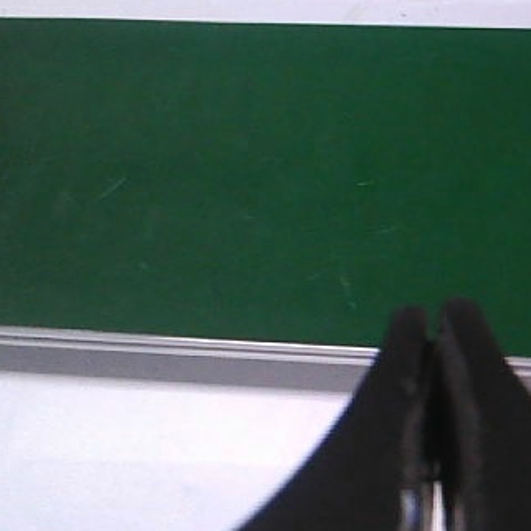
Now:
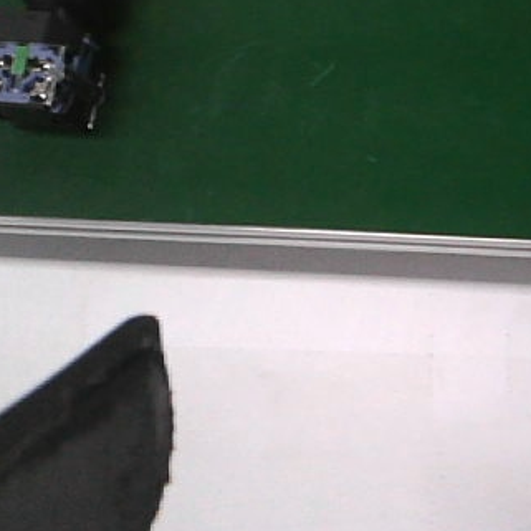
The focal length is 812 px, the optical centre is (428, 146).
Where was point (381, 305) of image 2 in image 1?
[311, 419]
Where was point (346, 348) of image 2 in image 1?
[275, 462]
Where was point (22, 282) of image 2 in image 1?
out of view
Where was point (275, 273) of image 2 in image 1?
[209, 386]
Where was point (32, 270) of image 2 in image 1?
out of view
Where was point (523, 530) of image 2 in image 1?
out of view
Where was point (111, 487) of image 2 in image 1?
on the gripper
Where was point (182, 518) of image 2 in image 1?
out of view
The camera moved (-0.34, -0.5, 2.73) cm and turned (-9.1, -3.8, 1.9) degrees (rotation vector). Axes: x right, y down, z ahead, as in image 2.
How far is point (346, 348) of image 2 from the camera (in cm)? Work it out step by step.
In image 1: (275, 462)
Lens distortion: small
Without the rotation = (275, 462) rotated by (9.1, 3.8, -1.9) degrees = (344, 322)
Shift in y = 322 - 348 = -26 px
Pixels from centre = 322 - 146 = 176 px
Depth = (focal length × move down - pixels from centre × move ahead) / shift = (812 × (-0.5) - 176 × 2.73) / (-26) = (-406 - 480.48) / (-26) = -886.48 / (-26) = 34.1 cm
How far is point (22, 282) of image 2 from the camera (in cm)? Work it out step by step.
In image 1: out of view, so can't triangulate
Depth by eye ≈ 37.1 cm
